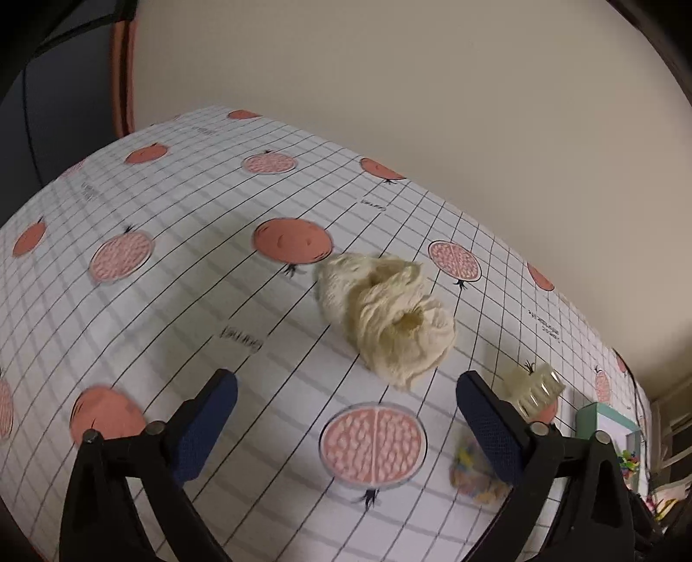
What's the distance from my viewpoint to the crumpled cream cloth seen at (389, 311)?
6.4 inches
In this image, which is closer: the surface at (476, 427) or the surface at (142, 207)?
the surface at (476, 427)
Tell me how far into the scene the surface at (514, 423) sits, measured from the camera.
2.6 inches
